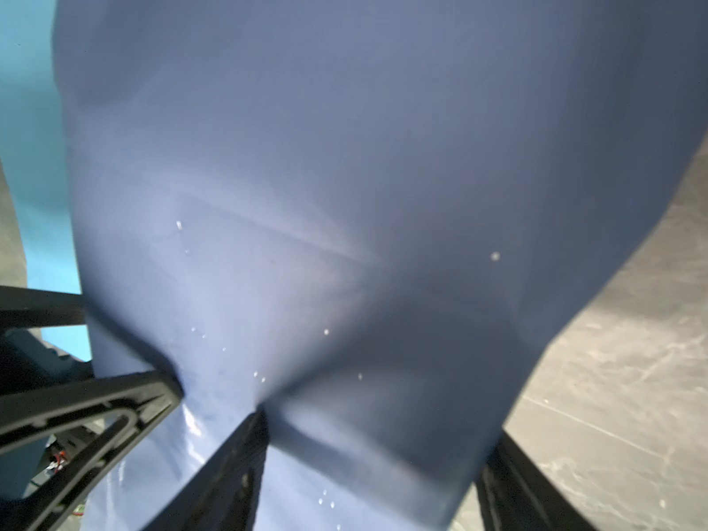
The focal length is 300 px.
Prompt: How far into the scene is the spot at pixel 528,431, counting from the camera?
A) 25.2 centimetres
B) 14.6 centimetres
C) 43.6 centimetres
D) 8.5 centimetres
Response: B)

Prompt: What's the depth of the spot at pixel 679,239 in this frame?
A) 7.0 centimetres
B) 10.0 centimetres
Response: B)

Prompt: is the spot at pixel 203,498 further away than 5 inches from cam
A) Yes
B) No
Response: B)

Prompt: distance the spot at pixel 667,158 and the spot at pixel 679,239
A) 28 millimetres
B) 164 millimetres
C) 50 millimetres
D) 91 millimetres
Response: A)

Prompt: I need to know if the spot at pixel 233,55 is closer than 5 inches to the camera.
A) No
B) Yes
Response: B)

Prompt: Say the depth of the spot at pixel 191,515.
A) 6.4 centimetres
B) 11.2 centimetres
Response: A)

